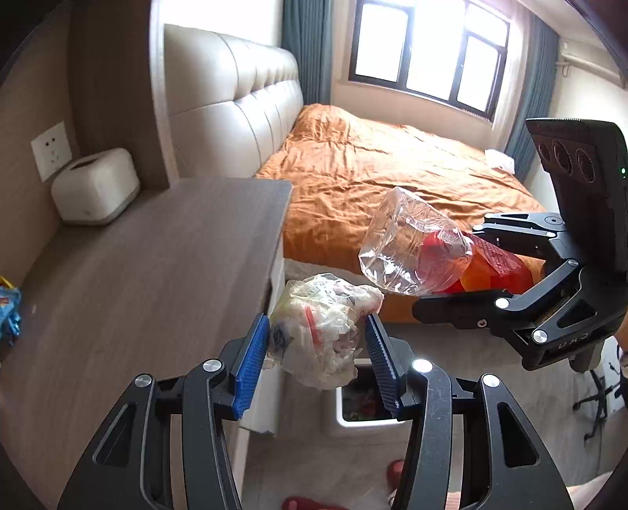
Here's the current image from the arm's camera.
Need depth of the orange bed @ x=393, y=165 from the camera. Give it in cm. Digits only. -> 108
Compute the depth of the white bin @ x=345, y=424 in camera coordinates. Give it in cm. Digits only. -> 51
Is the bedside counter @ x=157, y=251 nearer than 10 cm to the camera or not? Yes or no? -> No
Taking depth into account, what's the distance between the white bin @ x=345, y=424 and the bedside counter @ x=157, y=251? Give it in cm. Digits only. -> 57
